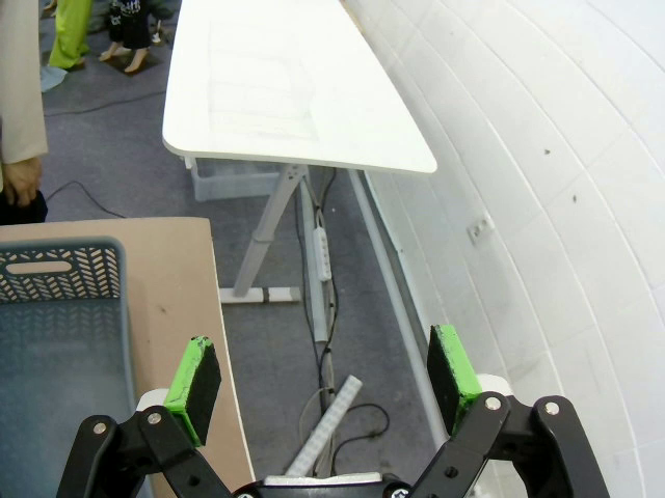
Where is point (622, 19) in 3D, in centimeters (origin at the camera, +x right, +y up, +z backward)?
(77.2, 64.0, -64.9)

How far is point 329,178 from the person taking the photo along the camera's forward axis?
7.198 ft

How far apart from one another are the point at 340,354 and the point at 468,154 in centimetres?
98.6

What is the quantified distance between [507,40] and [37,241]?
53.81 inches

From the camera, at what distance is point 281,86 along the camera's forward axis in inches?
27.14

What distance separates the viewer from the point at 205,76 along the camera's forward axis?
0.619 metres

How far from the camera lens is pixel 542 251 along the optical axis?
1.022 m

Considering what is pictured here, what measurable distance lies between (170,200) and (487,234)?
1409 mm

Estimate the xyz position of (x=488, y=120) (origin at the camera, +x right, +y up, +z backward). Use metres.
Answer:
(0.531, 0.473, -1.191)

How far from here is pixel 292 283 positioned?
5.716 ft

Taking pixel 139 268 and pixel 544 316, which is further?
pixel 544 316

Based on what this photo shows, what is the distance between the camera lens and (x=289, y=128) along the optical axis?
617 millimetres

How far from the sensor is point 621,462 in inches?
27.29

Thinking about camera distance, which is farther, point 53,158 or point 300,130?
point 53,158

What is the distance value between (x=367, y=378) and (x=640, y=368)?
1.125 metres

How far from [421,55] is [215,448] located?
5.467 feet

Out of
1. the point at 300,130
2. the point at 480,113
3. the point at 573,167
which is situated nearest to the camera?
the point at 300,130

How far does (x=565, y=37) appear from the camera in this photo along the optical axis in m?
0.840

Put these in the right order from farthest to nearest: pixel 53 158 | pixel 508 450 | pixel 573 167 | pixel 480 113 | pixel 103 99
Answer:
1. pixel 103 99
2. pixel 53 158
3. pixel 480 113
4. pixel 573 167
5. pixel 508 450

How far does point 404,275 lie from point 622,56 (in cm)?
131.3

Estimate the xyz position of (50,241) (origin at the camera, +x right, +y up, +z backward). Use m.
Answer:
(-0.264, 0.014, -0.276)

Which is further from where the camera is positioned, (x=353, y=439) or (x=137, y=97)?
(x=137, y=97)

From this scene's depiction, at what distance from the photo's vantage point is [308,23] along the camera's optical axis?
37.22 inches
